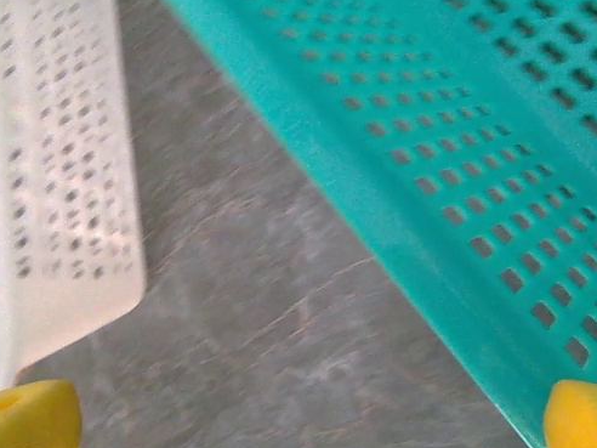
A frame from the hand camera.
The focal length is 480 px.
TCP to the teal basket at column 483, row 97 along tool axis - 4.1 inches
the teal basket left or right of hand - Right
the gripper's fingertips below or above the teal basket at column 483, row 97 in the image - Below
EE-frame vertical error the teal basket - Up 1.5 inches
